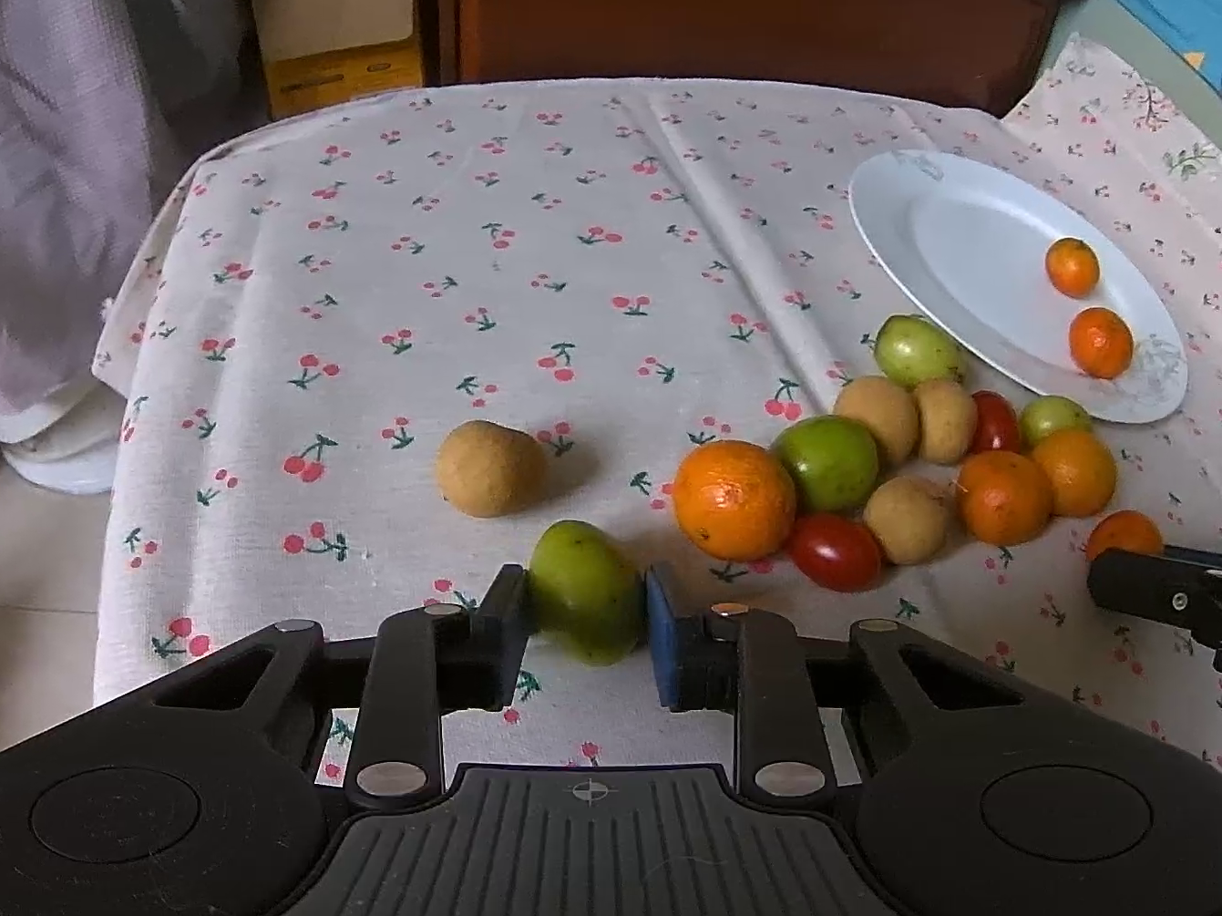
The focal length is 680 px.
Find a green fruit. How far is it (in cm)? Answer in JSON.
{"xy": [831, 455], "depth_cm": 18.2}
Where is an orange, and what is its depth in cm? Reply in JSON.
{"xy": [735, 496], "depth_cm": 16.9}
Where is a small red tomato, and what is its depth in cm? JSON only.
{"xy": [831, 550], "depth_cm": 17.2}
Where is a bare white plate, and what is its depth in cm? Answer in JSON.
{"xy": [958, 232], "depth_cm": 30.8}
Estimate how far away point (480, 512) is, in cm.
17.5
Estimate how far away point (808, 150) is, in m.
0.351
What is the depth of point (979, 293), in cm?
27.4
